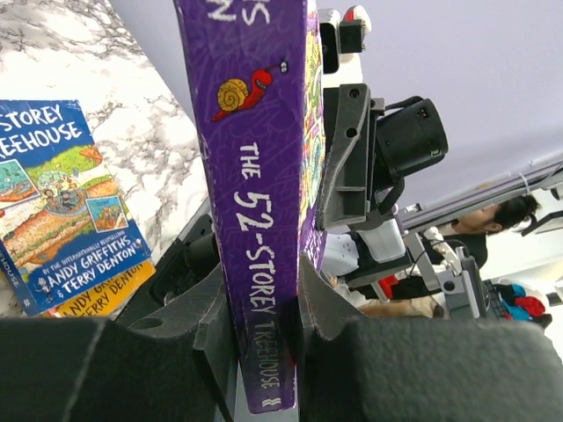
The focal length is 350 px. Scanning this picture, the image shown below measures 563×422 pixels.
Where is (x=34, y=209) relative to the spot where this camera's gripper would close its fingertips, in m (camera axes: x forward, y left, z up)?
(0.163, 0.222, 0.024)

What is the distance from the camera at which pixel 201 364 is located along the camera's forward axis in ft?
0.227

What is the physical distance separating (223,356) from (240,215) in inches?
1.61

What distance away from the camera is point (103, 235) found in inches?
14.27

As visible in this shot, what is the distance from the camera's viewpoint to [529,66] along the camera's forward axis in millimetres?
581

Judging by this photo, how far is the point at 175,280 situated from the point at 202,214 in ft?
0.517

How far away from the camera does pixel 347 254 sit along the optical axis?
561 millimetres

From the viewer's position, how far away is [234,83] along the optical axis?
0.197ft

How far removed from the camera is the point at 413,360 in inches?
1.25

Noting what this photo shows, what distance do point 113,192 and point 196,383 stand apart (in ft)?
1.230

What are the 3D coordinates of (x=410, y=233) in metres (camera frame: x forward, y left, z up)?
(0.777, -0.284, -0.041)

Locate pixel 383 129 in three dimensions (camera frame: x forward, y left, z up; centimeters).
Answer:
(32.0, -9.2, 8.0)

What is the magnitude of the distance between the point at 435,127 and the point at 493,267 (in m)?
2.882

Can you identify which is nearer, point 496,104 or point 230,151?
point 230,151

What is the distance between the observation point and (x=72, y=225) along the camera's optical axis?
13.30 inches

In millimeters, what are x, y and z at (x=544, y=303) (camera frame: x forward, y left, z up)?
(2453, -1869, -637)

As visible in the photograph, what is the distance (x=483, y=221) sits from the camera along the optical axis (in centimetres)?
142.6

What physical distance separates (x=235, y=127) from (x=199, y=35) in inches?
0.65

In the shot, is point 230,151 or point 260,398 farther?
point 260,398

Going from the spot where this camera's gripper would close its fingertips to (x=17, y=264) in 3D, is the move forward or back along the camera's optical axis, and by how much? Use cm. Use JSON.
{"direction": "forward", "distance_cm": 13.6}

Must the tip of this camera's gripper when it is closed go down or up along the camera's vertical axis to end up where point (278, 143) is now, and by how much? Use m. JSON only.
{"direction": "up", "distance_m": 0.033}

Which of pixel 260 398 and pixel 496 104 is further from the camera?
pixel 496 104

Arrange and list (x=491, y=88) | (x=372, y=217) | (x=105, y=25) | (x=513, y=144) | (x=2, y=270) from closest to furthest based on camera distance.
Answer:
(x=2, y=270), (x=372, y=217), (x=105, y=25), (x=491, y=88), (x=513, y=144)

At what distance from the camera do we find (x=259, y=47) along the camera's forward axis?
5.7cm

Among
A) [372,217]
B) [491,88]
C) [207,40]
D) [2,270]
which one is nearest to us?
[207,40]

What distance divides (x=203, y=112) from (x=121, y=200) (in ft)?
1.224

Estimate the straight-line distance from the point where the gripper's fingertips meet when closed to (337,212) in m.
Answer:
0.101
